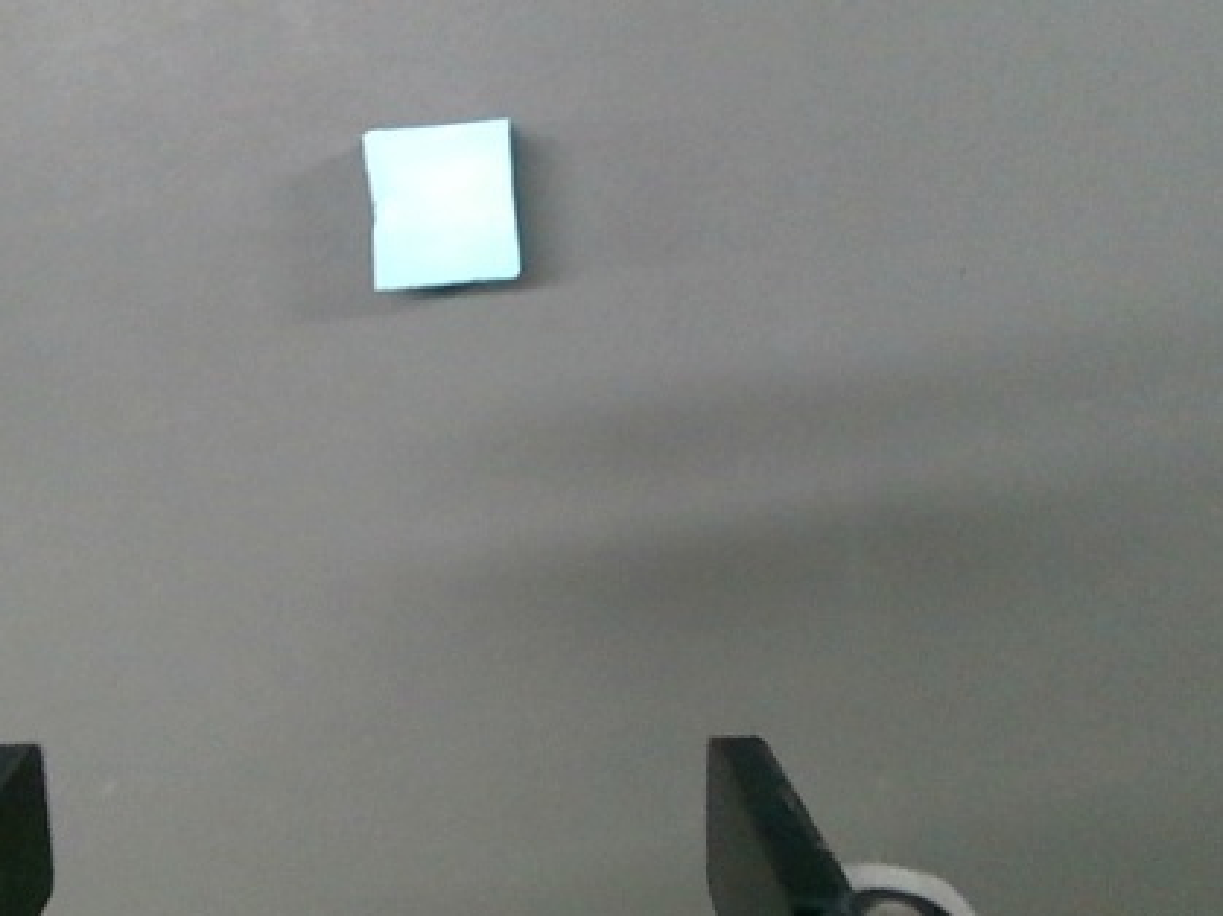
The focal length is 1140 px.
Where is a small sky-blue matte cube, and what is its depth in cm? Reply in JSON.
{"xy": [439, 182], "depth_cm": 46.0}
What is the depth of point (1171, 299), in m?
0.505
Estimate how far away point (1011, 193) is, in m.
0.499
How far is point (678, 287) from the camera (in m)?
0.511
